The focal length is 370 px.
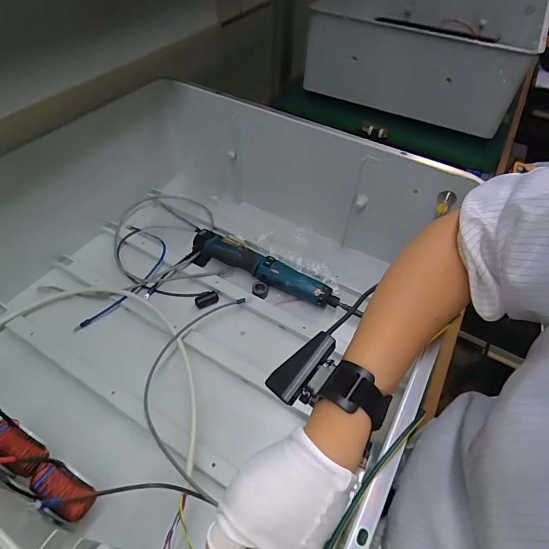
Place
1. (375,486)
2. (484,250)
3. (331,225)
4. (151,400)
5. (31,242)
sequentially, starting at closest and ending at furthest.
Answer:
1. (375,486)
2. (484,250)
3. (151,400)
4. (331,225)
5. (31,242)

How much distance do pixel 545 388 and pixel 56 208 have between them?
1067mm

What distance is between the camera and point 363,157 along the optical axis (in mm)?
611

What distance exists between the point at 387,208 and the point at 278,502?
21.30 inches

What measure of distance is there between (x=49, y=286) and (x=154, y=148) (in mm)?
413

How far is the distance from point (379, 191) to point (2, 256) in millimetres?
943

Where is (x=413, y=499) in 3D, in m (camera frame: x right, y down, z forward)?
(0.116, 0.188, 0.307)

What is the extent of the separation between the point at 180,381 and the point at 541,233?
46.4 cm

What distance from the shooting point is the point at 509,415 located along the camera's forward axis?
230 millimetres

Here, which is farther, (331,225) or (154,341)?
(331,225)

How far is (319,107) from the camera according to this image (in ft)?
4.46

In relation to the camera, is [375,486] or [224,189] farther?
[224,189]

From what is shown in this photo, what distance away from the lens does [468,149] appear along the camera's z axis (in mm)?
1145

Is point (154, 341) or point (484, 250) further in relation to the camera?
point (154, 341)

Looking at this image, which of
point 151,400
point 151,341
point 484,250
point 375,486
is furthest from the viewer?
point 151,341

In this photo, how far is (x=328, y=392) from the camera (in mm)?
284

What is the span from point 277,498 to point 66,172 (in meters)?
0.95

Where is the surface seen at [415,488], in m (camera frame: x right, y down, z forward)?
(0.120, 0.183, 0.315)

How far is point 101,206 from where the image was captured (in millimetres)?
982

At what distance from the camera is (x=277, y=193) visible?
0.78m

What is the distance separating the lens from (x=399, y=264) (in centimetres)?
33.6

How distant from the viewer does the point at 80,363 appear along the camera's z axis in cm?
55.6

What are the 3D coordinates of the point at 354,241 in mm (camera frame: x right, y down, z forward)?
(168, -70, 775)
